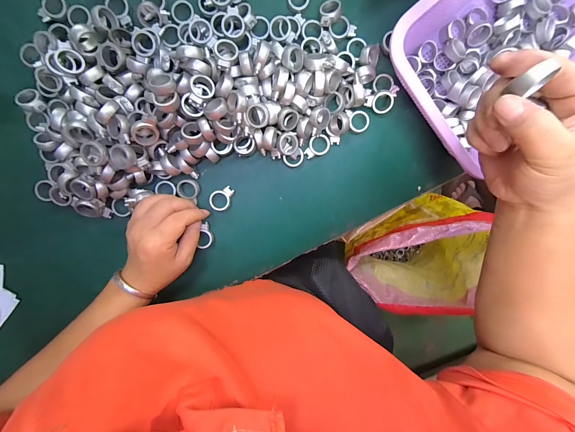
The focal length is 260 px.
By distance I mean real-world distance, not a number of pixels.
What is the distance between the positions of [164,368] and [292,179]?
24.0 centimetres

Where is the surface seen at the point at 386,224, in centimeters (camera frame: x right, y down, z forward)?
(28.7, 2.6, 75.3)

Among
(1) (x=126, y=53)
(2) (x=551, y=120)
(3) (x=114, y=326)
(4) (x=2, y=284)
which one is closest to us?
(2) (x=551, y=120)

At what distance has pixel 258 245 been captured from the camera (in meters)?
0.35

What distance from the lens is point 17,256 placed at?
35.8 cm

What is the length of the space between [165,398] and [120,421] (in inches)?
1.08

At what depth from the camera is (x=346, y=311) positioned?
387 millimetres

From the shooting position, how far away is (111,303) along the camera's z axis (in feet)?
0.99

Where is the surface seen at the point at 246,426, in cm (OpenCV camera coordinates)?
(-2.3, 11.7, 14.6)

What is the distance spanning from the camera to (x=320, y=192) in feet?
1.14

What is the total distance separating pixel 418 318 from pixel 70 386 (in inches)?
43.28

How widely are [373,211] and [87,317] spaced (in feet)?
1.22

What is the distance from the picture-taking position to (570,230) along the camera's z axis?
8.01 inches

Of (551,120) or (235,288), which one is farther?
(235,288)

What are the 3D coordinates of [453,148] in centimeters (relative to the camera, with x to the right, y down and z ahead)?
(17.7, -7.2, 27.9)

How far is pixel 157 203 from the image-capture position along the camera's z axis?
0.29 metres

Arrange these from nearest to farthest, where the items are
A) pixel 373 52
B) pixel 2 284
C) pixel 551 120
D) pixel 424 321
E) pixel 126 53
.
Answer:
pixel 551 120 → pixel 126 53 → pixel 373 52 → pixel 2 284 → pixel 424 321

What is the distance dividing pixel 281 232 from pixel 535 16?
39.0 centimetres

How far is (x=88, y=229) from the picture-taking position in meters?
0.36

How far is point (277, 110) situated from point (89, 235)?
312mm

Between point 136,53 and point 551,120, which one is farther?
point 136,53

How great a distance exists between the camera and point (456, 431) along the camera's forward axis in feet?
0.57

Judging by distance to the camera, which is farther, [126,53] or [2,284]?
[2,284]
